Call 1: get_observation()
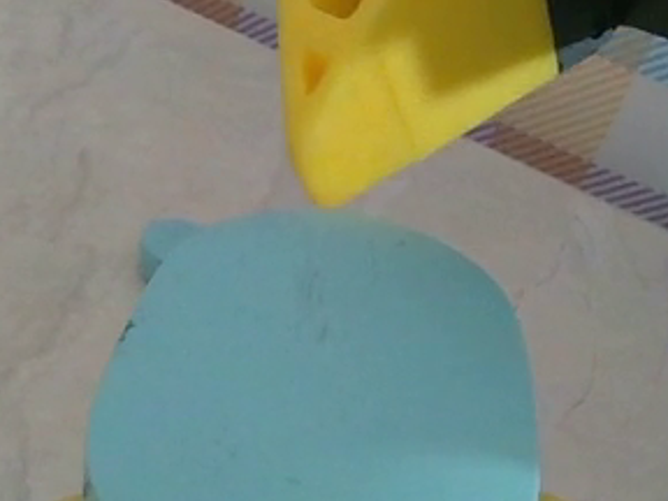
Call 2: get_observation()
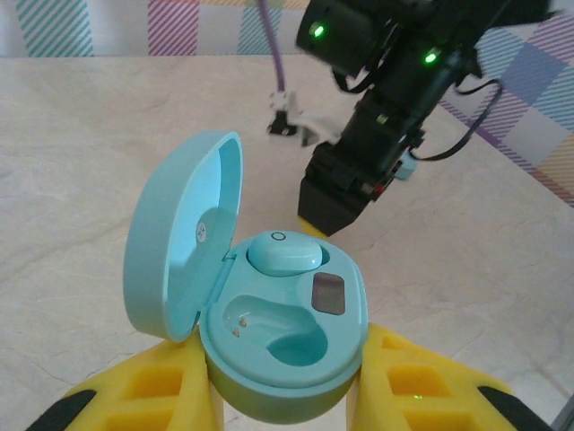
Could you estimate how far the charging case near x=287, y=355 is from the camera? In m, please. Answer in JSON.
{"result_m": 0.082}
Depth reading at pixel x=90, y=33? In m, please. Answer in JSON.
{"result_m": 0.533}
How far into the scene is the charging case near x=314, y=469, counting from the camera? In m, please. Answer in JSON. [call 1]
{"result_m": 0.072}
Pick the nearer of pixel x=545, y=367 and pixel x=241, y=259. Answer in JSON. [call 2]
{"result": "pixel x=241, y=259"}
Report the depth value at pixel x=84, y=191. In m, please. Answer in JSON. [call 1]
{"result_m": 0.556}
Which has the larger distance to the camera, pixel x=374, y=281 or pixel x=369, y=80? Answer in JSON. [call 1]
{"result": "pixel x=369, y=80"}
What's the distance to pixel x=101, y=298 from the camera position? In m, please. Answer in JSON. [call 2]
{"result_m": 0.298}
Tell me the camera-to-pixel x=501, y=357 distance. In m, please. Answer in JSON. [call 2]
{"result_m": 0.364}
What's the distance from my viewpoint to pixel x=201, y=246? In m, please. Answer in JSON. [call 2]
{"result_m": 0.101}
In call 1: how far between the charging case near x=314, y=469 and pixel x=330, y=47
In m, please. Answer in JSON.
{"result_m": 0.075}
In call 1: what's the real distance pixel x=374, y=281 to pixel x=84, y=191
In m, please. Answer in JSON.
{"result_m": 0.491}
